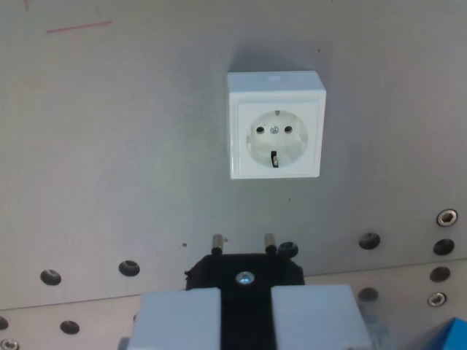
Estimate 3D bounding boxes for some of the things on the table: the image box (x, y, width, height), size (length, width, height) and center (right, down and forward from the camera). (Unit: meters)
white power socket: [228, 71, 98, 108]; [0.061, 0.059, 0.052]; [0.027, -0.037, 0.304] m

